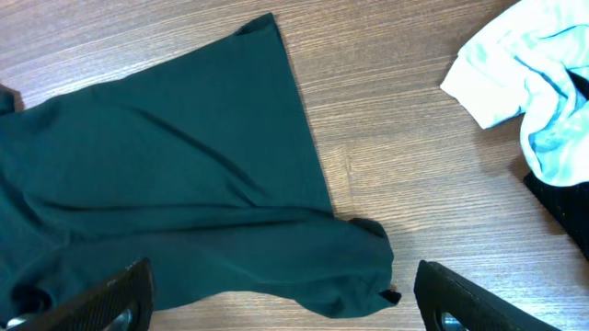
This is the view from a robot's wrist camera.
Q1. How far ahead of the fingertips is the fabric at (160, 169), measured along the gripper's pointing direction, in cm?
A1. Still 24.4 centimetres.

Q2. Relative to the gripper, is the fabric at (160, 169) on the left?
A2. yep

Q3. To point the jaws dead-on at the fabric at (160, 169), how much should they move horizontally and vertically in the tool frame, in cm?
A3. Go 15.6 centimetres left and 8.0 centimetres down.

